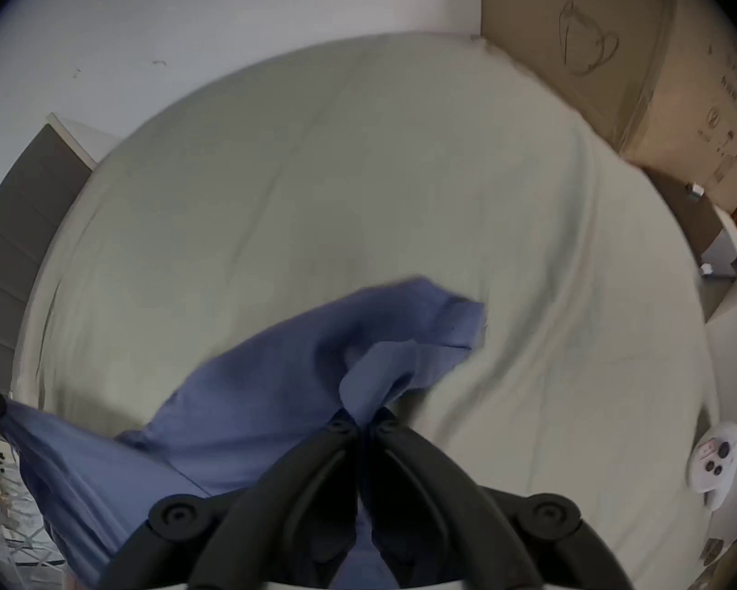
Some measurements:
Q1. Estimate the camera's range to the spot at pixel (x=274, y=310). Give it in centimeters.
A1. 16.8 centimeters

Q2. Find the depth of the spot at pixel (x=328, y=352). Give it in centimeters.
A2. 15.2 centimeters

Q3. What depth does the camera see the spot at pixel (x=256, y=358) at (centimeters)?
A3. 15.3 centimeters

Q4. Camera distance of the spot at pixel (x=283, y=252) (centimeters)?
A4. 18.6 centimeters

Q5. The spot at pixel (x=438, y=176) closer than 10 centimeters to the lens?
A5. nope

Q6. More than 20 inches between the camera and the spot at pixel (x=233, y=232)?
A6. nope

